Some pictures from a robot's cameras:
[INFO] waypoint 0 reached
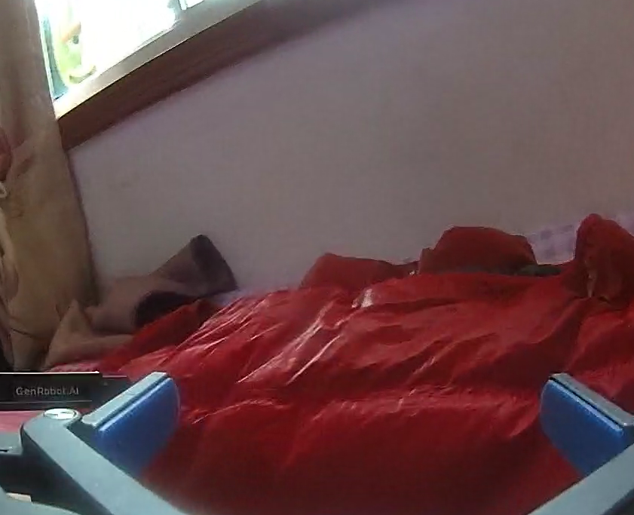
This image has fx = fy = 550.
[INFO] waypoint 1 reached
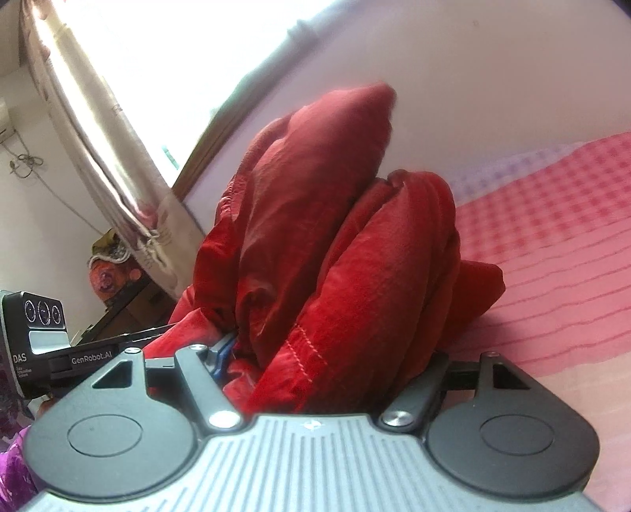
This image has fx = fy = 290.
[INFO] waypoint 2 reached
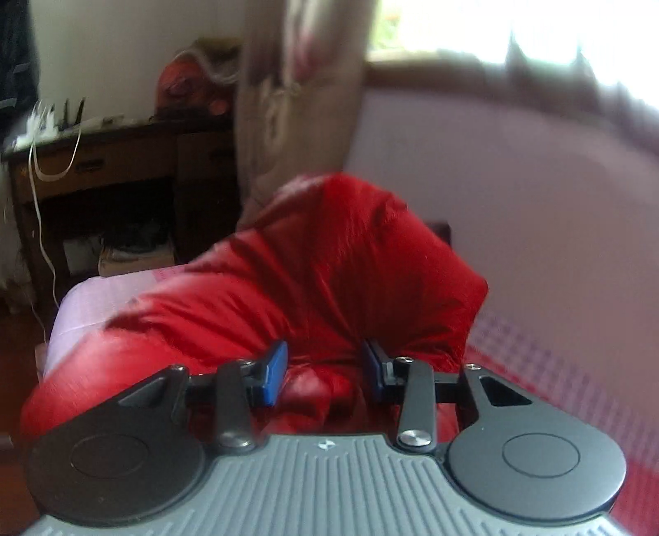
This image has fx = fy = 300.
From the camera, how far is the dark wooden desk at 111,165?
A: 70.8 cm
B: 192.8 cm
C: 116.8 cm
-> A
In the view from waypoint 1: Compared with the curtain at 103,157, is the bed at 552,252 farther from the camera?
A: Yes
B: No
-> B
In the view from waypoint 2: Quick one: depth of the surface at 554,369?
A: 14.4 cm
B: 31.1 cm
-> B
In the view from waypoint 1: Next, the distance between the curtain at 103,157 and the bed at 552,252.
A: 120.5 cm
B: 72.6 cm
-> A
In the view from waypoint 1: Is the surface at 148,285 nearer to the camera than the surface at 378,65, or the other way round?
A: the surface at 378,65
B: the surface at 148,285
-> A
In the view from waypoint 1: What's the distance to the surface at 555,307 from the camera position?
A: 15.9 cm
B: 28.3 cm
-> A
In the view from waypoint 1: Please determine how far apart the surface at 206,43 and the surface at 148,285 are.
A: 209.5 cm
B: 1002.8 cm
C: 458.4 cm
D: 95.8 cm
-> D
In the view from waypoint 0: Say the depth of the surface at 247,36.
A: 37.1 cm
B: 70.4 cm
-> B
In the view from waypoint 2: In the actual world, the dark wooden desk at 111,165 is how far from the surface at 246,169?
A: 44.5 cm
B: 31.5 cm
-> A
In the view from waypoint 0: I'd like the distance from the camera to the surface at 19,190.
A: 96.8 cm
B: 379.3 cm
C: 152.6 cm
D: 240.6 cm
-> A
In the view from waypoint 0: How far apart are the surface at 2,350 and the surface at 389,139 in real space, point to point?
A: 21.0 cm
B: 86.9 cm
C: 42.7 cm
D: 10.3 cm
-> B
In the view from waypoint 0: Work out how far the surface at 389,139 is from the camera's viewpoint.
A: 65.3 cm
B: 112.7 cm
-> A
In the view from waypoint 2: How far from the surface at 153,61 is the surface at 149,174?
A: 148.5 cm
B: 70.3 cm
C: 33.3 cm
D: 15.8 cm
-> B
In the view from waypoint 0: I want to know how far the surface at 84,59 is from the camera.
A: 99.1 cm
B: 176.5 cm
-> A
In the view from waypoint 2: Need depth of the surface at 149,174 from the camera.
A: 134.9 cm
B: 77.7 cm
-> B
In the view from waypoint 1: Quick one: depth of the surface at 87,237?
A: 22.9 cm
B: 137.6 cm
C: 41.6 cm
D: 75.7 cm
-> B
